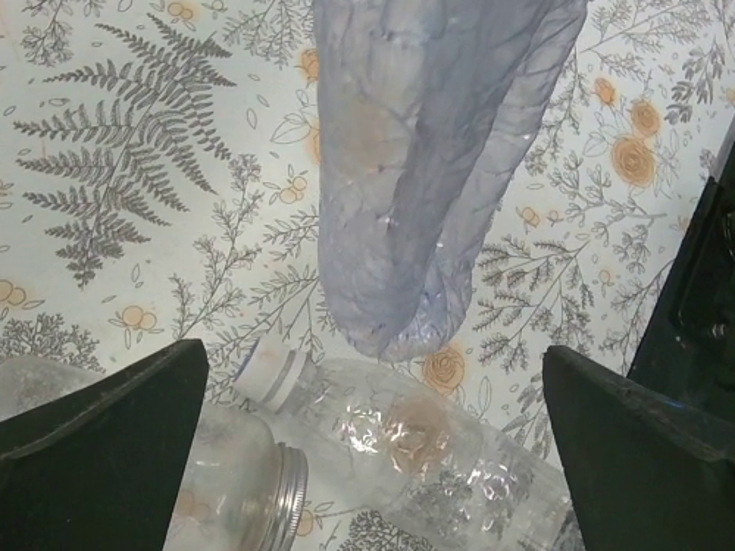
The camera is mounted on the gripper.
### how far is the surface at (99, 498) from the surface at (575, 547) in real life
It's about 12.3 in.

### how far is the surface at (544, 447) from the surface at (504, 55) in real life
It's about 11.4 in.

### how far is the surface at (482, 319) from the surface at (240, 196) in real life
It's about 6.3 in.

### Give me the range from the camera to the surface at (544, 447).
Its depth is about 13.6 in.

